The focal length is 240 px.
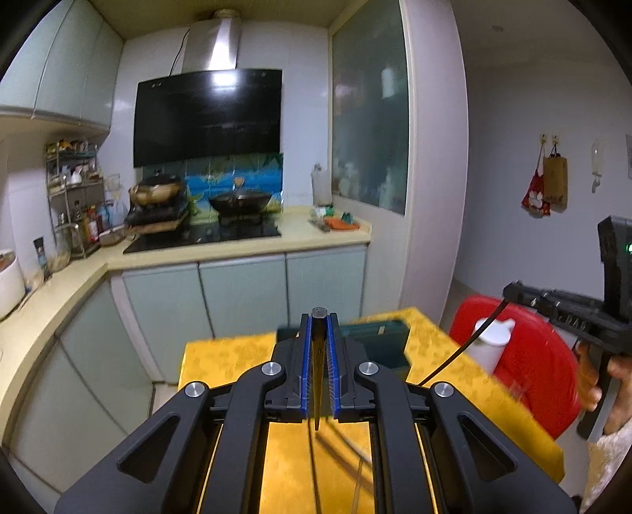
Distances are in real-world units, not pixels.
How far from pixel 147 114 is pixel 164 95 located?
0.449 ft

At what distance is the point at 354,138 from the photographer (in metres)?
1.134

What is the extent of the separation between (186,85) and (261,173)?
2.360 ft

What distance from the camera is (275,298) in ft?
3.464

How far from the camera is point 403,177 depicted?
81.3 cm

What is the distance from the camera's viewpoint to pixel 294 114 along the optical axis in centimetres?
128.9

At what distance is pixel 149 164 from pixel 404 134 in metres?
1.241

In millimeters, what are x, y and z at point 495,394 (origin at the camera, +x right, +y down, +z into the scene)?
(389, 284, 358)

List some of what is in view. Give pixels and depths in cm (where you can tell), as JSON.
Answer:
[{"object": "dark chopstick", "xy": [317, 379]}, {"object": "yellow table", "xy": [229, 356], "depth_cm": 50.9}]

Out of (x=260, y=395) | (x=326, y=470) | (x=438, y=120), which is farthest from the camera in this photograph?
(x=438, y=120)

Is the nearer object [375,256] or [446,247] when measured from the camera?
[446,247]

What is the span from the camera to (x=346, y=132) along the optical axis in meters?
1.203

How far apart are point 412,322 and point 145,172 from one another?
1.539 meters

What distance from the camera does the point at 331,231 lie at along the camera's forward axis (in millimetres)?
1109

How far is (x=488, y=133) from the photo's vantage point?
4.961 ft

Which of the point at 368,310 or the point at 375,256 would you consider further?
the point at 368,310

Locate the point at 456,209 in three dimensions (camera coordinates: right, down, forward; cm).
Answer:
(58.5, -21.9, 87.2)

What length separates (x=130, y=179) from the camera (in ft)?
3.577
